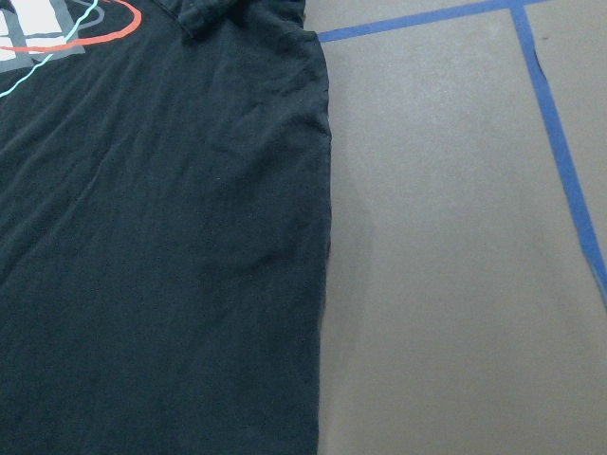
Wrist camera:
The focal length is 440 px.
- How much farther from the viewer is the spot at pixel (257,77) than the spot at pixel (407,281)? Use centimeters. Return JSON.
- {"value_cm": 7.0}
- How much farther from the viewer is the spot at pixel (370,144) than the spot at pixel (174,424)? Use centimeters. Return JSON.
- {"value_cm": 4.6}
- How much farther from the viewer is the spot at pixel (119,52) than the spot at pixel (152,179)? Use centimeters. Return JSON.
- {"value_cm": 5.0}
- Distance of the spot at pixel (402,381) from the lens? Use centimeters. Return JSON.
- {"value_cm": 24.5}
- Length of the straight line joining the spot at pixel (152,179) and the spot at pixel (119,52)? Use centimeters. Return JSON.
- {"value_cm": 13.1}
